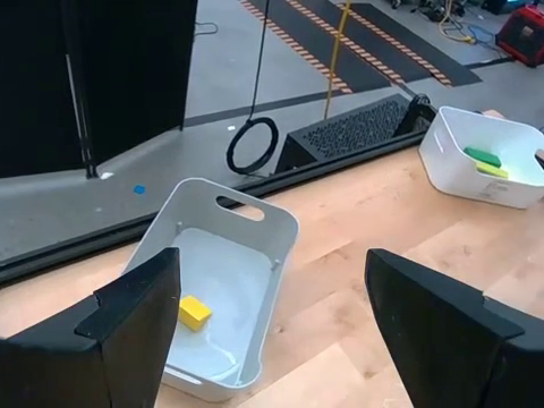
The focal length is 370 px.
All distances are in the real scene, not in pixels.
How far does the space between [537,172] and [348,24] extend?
3239 mm

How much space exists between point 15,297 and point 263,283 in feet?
0.850

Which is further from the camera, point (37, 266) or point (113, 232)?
point (113, 232)

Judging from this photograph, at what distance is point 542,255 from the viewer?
58.9cm

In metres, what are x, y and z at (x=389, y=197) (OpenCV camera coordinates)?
(0.180, -0.009, 0.586)

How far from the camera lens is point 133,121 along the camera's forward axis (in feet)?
5.145

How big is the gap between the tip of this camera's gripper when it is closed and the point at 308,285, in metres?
0.345

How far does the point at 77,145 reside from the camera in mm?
1423

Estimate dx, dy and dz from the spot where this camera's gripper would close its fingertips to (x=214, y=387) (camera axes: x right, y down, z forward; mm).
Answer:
(-46, 125, 177)

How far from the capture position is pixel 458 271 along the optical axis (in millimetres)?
522

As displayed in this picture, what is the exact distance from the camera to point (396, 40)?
3.463m

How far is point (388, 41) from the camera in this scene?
3.403 meters

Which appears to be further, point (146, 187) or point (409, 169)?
point (146, 187)

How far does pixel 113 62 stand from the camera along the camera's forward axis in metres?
1.303

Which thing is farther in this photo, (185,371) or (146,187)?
(146,187)

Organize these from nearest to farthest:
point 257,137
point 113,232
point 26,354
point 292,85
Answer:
point 26,354, point 113,232, point 257,137, point 292,85

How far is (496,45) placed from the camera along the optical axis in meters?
3.943

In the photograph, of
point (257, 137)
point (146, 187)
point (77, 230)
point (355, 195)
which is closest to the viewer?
point (355, 195)

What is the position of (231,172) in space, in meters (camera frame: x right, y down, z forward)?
(-0.197, -0.150, 1.769)

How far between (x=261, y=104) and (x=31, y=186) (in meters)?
1.370

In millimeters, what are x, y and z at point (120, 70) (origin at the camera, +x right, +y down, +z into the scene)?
(-576, -507, 1351)

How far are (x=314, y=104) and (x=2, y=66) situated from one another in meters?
1.759

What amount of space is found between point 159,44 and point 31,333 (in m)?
1.556

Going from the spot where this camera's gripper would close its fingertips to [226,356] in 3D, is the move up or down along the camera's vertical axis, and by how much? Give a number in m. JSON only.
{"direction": "down", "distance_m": 0.132}

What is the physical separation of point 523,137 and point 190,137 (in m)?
1.484

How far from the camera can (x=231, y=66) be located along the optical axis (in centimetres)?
246.4

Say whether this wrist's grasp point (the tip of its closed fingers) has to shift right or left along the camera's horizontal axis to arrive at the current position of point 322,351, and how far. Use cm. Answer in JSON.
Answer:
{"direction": "right", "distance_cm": 5.2}
